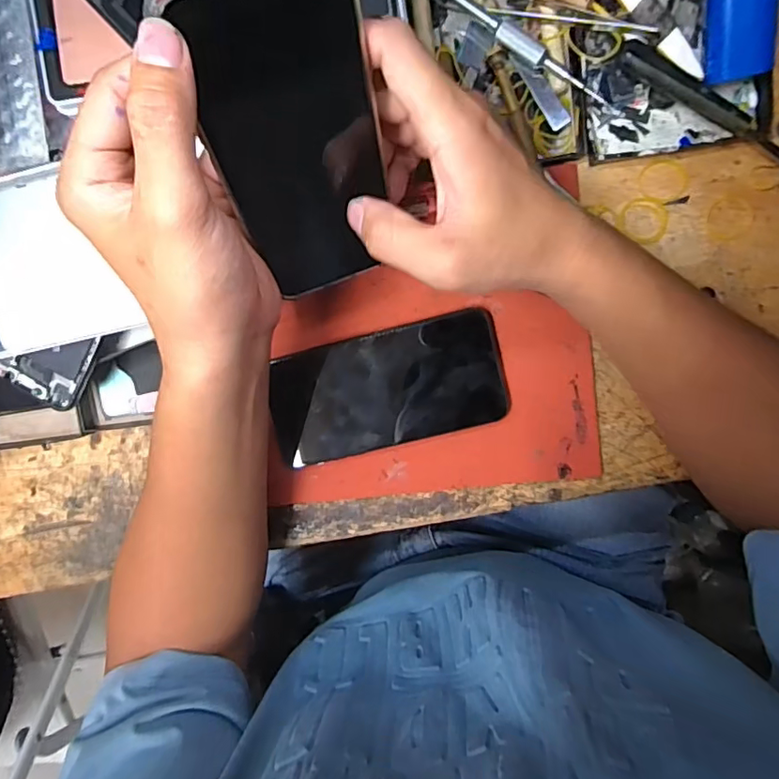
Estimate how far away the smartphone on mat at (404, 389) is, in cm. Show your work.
Opposite edges: (272, 418), (500, 360)
Physical size ≈ 15.6 cm
Size in the image = √((500 - 272)² + (418 - 360)²) = 235 px
Focal length ≈ 540 px
Distance = focal length × physical size / size in the image = 540 × 15.6 / 235 = 35.8 cm
